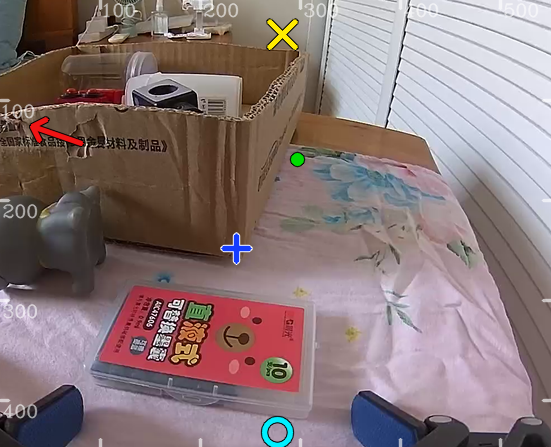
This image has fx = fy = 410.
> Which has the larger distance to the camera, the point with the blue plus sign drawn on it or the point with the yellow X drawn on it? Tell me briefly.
It would be the point with the yellow X drawn on it.
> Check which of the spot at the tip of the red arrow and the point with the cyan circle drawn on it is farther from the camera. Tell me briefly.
The spot at the tip of the red arrow lies farther out.
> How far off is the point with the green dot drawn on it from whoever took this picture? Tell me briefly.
The point with the green dot drawn on it sits about 0.322 m away.
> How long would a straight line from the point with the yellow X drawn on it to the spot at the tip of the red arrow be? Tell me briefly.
1.396 m
